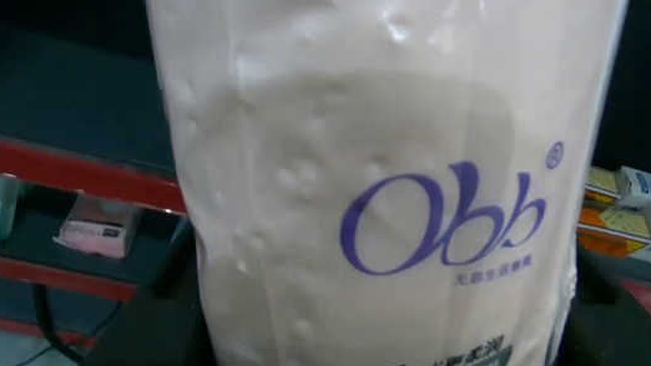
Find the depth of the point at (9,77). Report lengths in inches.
Approximately 17 inches

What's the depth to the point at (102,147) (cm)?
Approximately 40 centimetres

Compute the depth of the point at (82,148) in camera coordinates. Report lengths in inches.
Approximately 16 inches

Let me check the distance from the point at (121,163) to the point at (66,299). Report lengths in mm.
Approximately 854 millimetres

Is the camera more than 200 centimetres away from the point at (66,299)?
No

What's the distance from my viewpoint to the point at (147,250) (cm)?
Approximately 76 centimetres

